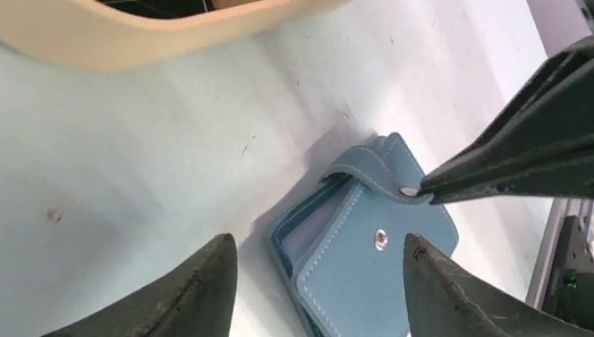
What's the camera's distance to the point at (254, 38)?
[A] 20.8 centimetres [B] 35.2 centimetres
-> [A] 20.8 centimetres
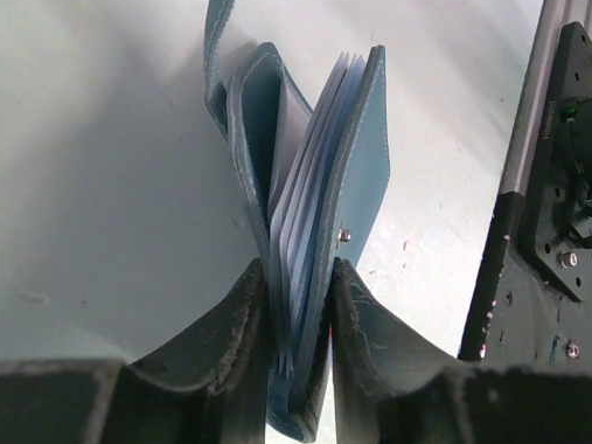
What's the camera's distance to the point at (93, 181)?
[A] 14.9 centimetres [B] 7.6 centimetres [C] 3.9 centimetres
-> [A] 14.9 centimetres
